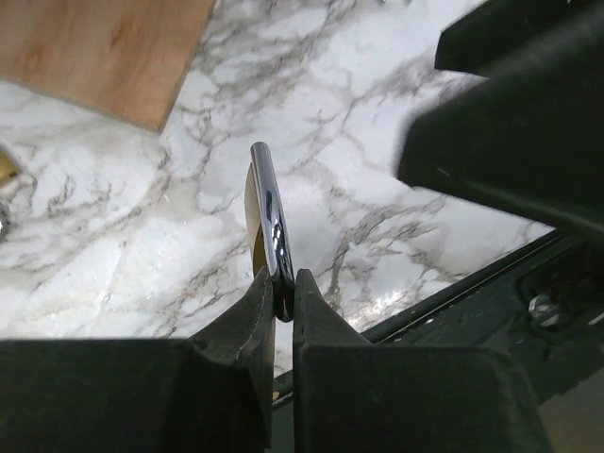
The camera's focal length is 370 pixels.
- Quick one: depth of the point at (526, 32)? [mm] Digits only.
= 125
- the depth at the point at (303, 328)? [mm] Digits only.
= 87
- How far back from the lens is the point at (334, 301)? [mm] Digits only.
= 321
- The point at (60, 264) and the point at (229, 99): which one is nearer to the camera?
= point at (60, 264)
